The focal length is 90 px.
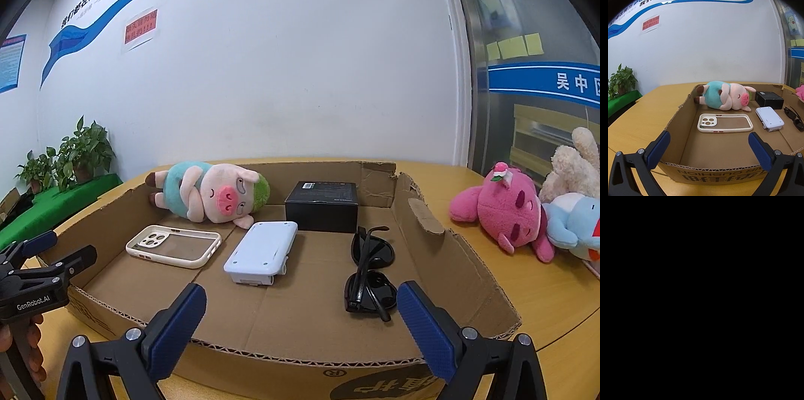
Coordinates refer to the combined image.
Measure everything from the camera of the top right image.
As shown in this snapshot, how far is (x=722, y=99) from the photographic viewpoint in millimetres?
279

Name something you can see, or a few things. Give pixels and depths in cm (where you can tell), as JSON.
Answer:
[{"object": "teal shirt", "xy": [712, 96], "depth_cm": 28.3}, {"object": "shallow brown cardboard tray", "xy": [693, 169], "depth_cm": 6.5}, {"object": "cream-rimmed clear phone case", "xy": [724, 123]}]

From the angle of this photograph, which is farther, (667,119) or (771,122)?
(667,119)

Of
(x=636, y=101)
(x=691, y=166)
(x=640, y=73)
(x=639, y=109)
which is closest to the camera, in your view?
(x=691, y=166)

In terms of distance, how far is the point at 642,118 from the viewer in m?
0.30

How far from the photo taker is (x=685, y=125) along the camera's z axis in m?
0.20

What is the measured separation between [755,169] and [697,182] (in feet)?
0.25

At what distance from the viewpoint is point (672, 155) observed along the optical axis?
0.12 meters

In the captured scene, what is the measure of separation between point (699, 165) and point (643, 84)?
971 millimetres

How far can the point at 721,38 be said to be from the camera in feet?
2.13

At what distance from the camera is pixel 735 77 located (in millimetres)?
768

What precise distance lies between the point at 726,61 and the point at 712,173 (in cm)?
77.4

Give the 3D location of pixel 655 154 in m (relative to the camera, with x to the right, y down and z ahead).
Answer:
(-0.046, 0.050, 0.064)

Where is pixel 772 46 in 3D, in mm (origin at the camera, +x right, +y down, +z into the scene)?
(628, -509, 624)

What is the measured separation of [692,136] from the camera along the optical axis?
20.8 centimetres

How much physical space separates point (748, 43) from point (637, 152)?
899 millimetres

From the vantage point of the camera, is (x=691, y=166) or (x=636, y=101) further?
(x=636, y=101)

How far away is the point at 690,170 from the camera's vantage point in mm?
65
